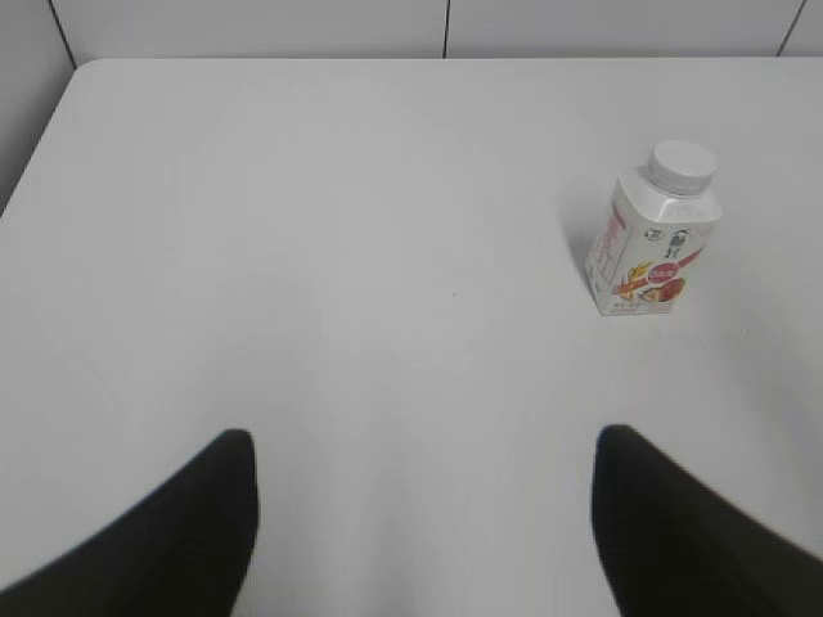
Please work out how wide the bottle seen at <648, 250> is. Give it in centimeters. Looks like 6.3 centimetres.
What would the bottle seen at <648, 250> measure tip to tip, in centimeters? I'd say 12.5 centimetres.
